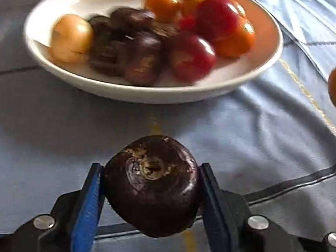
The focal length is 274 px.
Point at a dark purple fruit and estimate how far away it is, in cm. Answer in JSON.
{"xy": [153, 185], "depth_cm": 10.6}
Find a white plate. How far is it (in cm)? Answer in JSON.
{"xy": [268, 25], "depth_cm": 26.3}
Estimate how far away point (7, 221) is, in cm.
14.2
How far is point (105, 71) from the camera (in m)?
0.217
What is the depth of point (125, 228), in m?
0.146
